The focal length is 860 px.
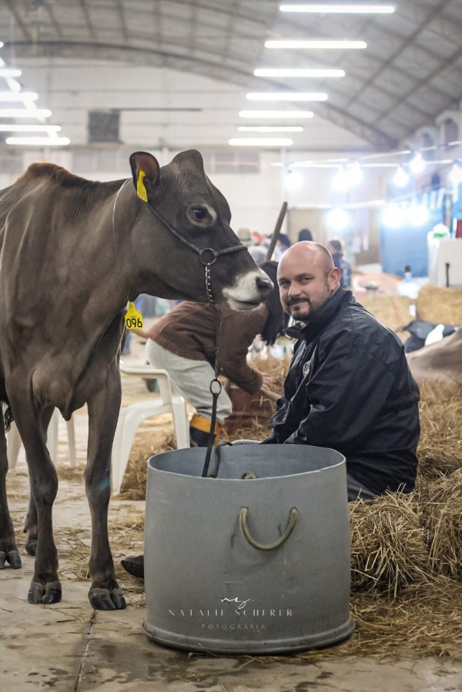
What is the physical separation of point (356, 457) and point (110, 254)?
3.68 ft

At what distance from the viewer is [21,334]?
309cm

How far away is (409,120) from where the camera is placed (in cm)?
2238

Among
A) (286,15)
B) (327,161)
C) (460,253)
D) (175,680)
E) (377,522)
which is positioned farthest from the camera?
(327,161)

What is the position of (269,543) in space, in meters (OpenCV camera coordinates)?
(0.10, 0.52, 2.27)

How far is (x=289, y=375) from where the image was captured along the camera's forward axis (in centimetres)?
333

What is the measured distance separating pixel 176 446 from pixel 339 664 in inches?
115

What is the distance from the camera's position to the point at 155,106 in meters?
24.9

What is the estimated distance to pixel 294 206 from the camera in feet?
81.0

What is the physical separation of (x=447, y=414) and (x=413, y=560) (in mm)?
1736

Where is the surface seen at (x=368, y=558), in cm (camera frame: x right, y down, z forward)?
(45, 69, 281)

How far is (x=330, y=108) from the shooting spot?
2450 cm

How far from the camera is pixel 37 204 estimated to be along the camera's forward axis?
3221 mm

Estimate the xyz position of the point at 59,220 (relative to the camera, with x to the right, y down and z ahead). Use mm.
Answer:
(-629, -462, 3174)

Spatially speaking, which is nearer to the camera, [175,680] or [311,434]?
[175,680]

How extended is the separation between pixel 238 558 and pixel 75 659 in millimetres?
524

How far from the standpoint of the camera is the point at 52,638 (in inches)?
98.8

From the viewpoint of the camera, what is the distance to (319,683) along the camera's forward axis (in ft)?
7.00

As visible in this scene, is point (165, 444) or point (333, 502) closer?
point (333, 502)

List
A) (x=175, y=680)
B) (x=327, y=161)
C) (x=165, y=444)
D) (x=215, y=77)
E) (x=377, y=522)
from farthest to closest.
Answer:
(x=215, y=77), (x=327, y=161), (x=165, y=444), (x=377, y=522), (x=175, y=680)

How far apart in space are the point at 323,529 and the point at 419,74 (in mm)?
17901

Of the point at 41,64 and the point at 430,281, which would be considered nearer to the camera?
the point at 430,281

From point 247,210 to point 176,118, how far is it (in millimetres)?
3382
